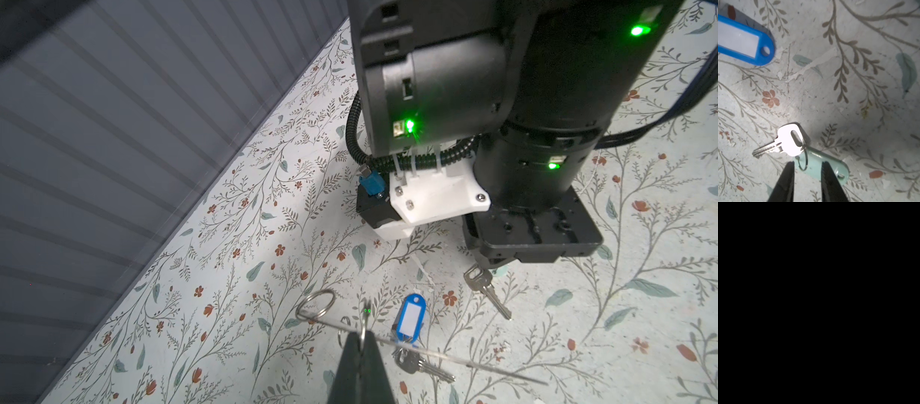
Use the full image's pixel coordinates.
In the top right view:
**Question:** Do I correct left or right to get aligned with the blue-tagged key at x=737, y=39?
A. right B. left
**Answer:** B

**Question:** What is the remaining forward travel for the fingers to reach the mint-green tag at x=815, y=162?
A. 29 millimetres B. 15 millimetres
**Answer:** B

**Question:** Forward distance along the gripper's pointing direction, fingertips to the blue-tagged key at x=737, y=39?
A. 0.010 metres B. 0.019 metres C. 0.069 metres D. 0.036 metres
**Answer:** D

